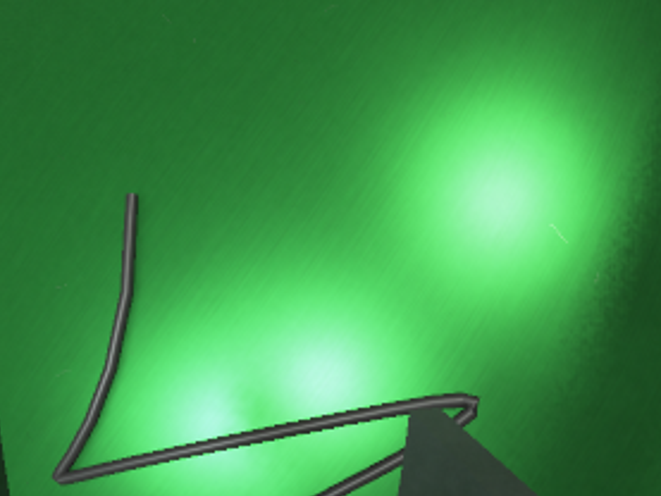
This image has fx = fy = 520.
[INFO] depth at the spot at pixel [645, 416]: 7.8 in.
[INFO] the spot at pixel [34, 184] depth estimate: 9.5 in.
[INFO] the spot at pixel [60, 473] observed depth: 7.8 in.
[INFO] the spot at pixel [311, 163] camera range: 9.2 in.
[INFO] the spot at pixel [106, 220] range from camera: 9.2 in.
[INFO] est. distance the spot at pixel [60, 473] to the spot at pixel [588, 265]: 10.0 in.
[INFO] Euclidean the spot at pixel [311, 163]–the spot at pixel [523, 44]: 5.1 in.
